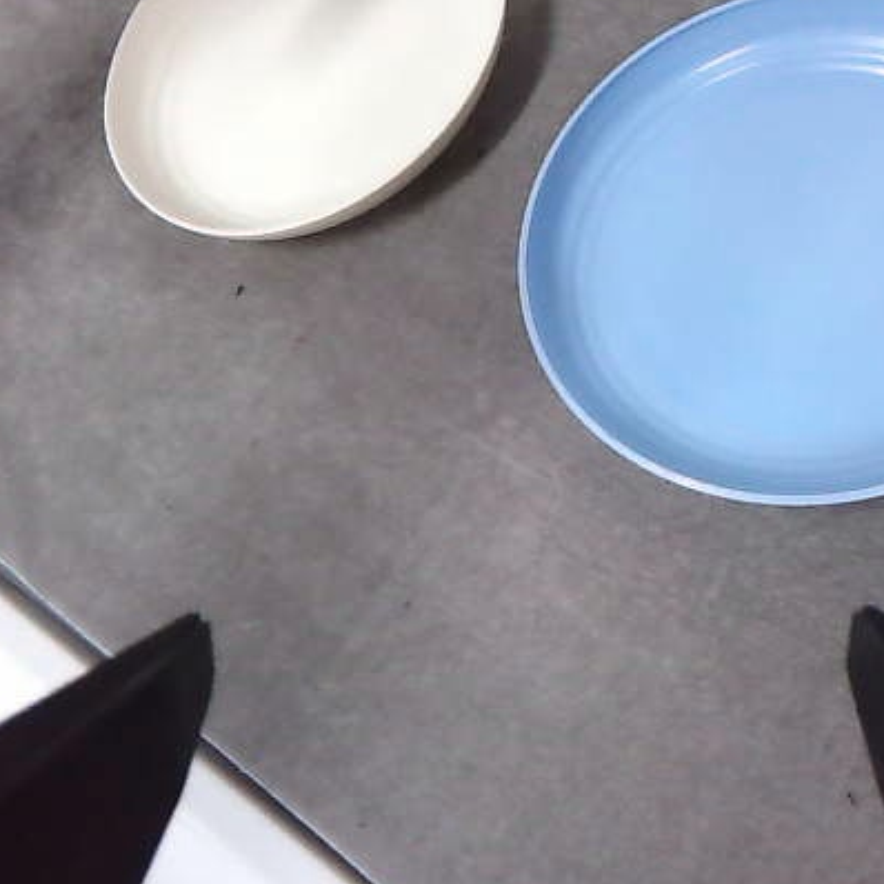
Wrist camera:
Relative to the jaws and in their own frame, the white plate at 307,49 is 10.5 cm to the left, 5.6 cm up and 39.6 cm forward.
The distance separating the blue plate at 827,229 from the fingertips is 27.8 cm.
